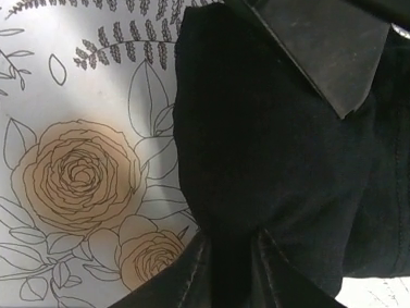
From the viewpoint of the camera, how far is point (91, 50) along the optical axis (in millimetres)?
142

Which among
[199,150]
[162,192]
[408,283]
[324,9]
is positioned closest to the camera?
[324,9]

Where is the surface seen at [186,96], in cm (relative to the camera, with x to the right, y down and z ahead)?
(-0.5, -1.7, 12.9)

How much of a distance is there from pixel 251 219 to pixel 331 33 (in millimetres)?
59

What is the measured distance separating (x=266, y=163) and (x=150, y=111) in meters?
0.046

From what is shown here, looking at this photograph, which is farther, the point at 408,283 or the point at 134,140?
the point at 408,283

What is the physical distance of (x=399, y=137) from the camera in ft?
0.502

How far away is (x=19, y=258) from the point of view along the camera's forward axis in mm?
144

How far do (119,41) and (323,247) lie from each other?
9.6 cm

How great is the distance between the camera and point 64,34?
0.139 meters

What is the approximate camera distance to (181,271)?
0.329 feet

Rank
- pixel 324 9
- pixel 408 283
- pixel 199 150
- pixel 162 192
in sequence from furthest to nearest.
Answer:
pixel 408 283 > pixel 162 192 > pixel 199 150 > pixel 324 9

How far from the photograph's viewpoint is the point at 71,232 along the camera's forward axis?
0.148 meters

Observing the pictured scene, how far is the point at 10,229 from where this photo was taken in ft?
0.466

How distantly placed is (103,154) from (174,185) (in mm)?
27

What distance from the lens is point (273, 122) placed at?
0.419ft

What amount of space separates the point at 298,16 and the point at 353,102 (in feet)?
0.155

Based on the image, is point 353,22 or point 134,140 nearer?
point 353,22

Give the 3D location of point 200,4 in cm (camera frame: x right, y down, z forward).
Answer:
(-0.1, -5.1, 15.0)

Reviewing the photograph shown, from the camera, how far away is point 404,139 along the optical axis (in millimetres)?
153

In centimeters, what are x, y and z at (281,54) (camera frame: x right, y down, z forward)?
(2.1, -2.7, 11.8)

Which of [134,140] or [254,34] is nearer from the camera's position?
[254,34]
